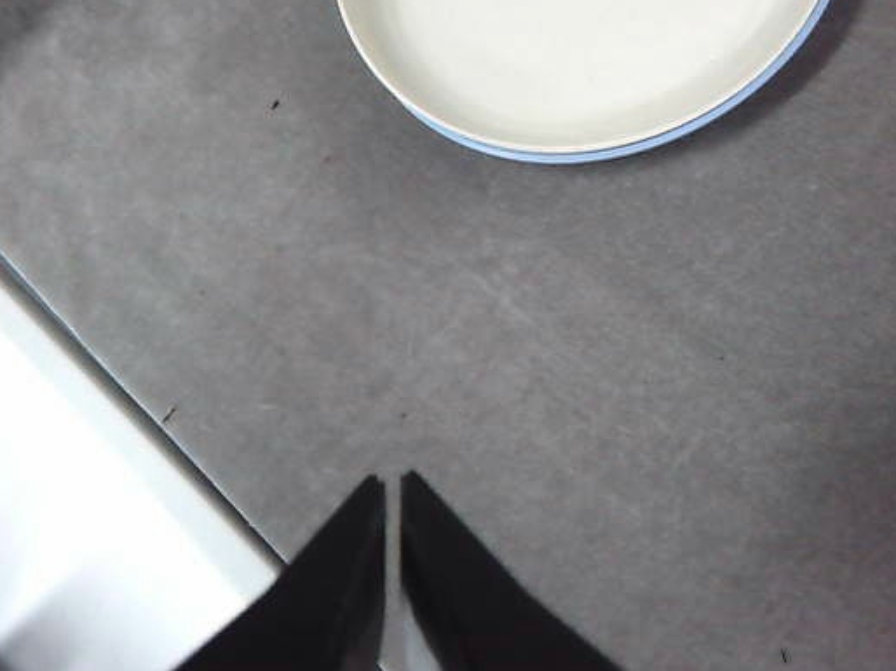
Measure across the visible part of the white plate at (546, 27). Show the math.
Actual size ≈ 18.2 cm
Edges: (347, 28), (809, 28)
Size in pixels = 809 − 347 = 462 px
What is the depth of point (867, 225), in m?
0.291
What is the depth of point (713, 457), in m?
0.291
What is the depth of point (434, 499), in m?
0.109
